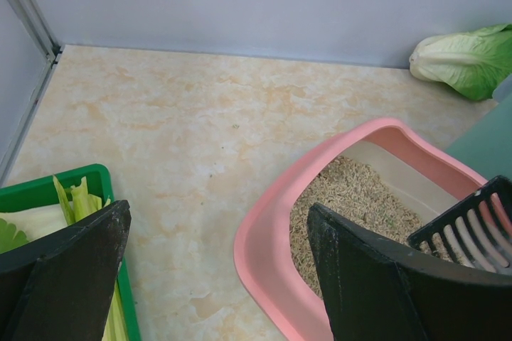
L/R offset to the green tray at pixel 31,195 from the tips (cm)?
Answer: Best guess: 24.7 centimeters left.
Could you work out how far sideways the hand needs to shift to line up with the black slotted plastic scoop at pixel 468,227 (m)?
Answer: Estimate: 0.199 meters right.
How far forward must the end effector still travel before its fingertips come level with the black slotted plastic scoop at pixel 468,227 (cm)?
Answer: About 3.8 centimeters, forward only.
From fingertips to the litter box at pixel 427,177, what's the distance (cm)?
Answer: Looks like 37.3 centimeters.
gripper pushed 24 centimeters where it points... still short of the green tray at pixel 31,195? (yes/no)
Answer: No
